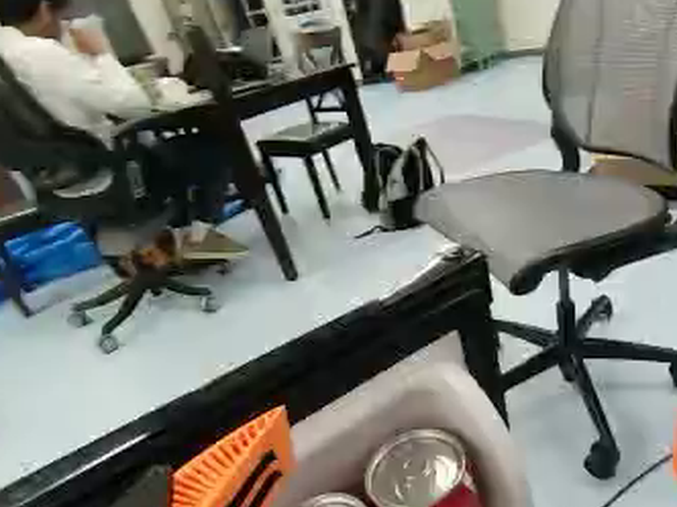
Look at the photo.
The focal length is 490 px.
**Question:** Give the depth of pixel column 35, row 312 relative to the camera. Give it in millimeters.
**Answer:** 2829

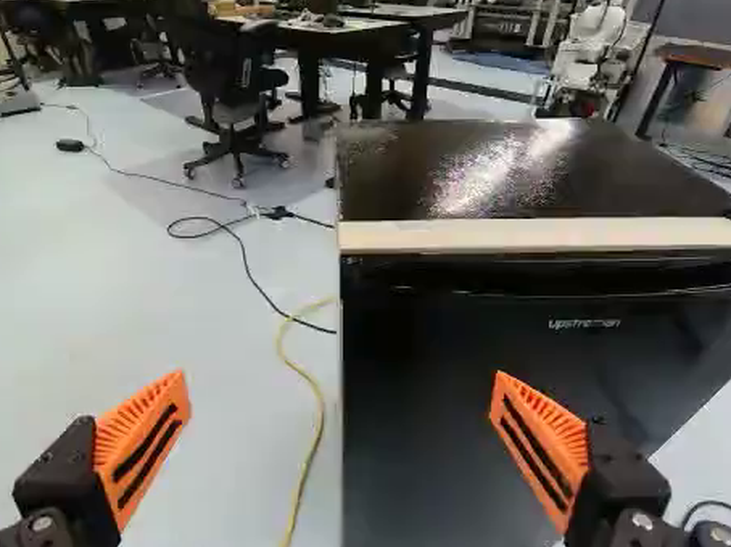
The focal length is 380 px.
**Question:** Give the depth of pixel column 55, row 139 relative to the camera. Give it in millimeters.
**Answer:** 2881

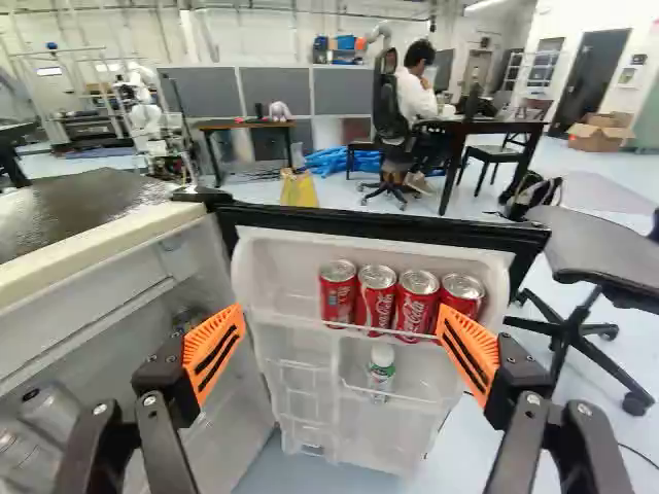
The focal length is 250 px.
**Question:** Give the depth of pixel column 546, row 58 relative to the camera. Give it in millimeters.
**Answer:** 5725

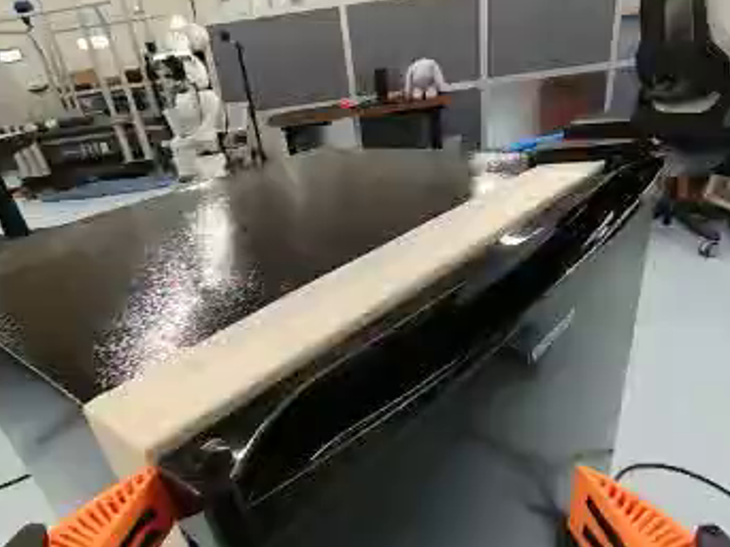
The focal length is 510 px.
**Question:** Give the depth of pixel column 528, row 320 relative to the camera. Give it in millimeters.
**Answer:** 287

